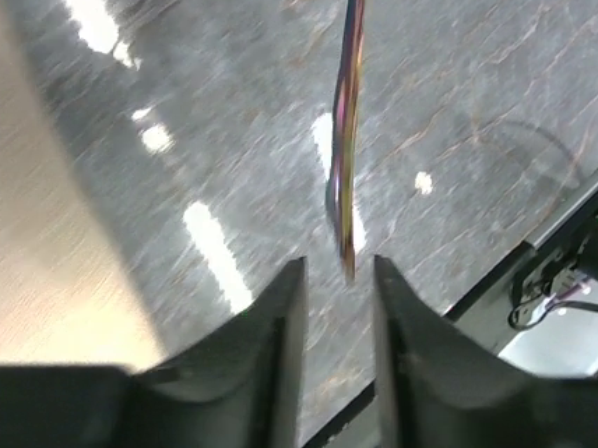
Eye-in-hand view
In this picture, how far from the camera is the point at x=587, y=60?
approx. 32.4 centimeters
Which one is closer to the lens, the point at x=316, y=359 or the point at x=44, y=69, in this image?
the point at x=44, y=69
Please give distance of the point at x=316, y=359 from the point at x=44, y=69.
approx. 20.4 centimeters
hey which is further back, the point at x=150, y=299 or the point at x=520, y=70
the point at x=520, y=70
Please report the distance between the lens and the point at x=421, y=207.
approx. 28.5 centimeters
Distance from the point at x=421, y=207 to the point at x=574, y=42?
approx. 13.9 centimeters
